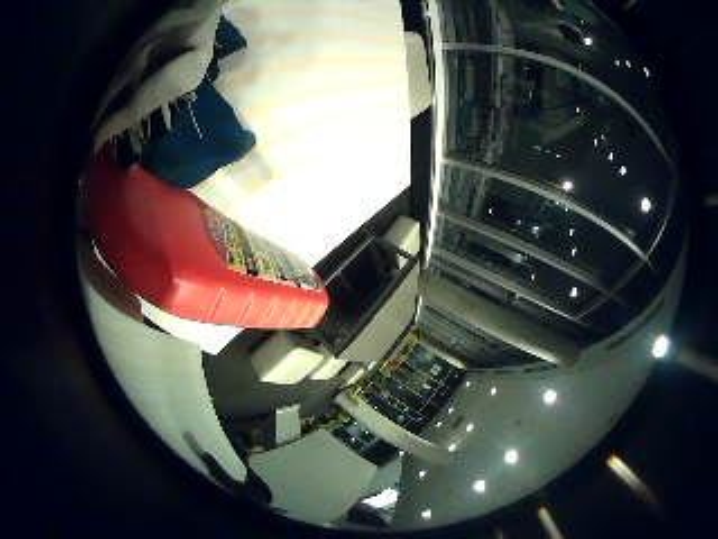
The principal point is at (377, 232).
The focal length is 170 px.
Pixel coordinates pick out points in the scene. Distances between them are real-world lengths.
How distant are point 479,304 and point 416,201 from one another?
2.193 metres

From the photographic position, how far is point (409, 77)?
0.886 m

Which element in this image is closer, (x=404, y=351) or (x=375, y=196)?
(x=375, y=196)

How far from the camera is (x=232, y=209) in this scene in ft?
0.810

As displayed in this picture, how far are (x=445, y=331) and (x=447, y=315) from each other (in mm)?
765

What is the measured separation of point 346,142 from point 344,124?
47 millimetres

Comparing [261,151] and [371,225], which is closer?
[261,151]

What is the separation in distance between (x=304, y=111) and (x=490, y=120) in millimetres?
3238

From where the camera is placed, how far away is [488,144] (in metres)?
2.543

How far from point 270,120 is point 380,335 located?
5.435 ft

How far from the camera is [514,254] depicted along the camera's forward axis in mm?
2645

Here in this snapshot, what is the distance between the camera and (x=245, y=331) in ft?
3.242

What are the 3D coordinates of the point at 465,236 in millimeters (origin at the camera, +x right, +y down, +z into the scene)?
(1632, 275, 3178)

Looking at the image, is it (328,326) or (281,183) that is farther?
(328,326)

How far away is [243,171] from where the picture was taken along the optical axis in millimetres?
244

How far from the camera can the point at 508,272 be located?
99.54 inches

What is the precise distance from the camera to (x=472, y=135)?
266.5 centimetres

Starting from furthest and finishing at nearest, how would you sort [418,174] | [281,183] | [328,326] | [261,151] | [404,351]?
[404,351], [418,174], [328,326], [281,183], [261,151]

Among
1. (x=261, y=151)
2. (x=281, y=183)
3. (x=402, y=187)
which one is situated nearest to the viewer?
(x=261, y=151)

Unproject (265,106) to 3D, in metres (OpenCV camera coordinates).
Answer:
(-0.215, -0.212, 0.226)

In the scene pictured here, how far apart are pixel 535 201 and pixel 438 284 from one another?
233.4 centimetres

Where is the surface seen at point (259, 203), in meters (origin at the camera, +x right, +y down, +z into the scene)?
(-0.249, -0.040, 0.288)

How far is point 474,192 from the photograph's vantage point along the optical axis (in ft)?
8.665
